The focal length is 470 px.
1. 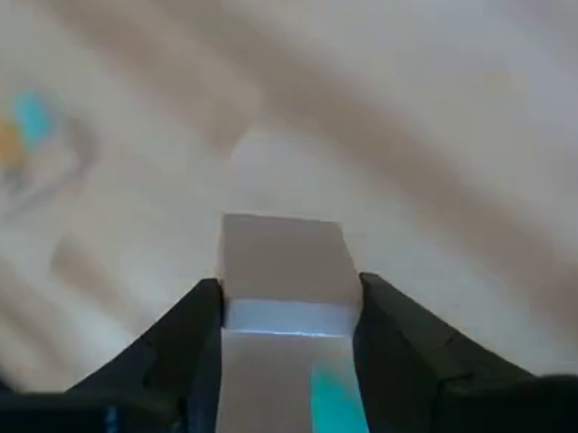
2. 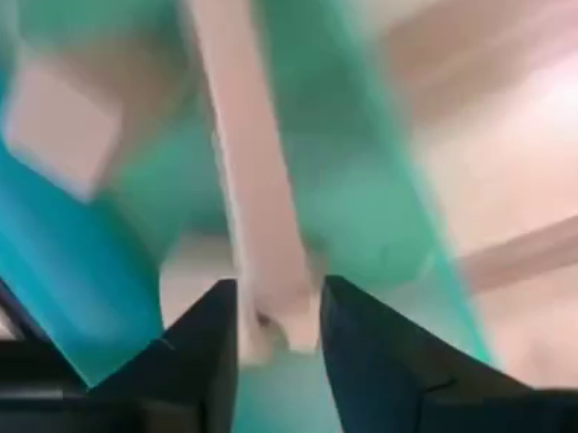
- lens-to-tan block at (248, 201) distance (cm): 11.2
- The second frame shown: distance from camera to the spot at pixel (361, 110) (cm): 16.8
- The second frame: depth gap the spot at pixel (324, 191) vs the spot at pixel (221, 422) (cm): 10.3
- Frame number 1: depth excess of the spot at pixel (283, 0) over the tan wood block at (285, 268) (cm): 16.3
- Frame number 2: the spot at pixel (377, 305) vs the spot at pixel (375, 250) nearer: spot at pixel (377, 305)
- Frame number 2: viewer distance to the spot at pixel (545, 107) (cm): 16.1
